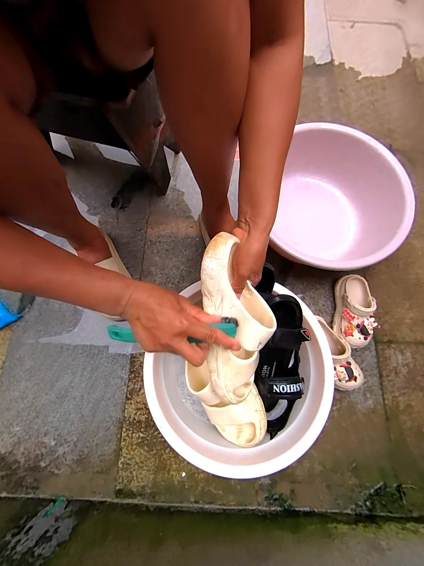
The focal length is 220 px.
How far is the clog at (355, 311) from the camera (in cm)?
53.1
